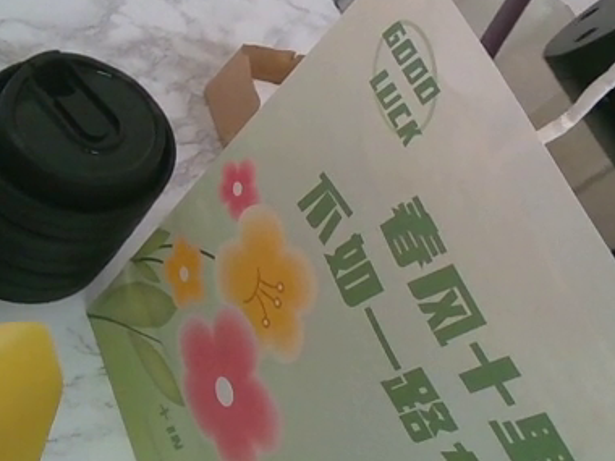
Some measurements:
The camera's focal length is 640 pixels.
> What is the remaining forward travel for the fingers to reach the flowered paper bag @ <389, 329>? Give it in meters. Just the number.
0.079
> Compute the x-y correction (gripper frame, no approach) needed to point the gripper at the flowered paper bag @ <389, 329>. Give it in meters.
0.004 to the right / 0.070 down
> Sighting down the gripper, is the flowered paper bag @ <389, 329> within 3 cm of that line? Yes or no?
no
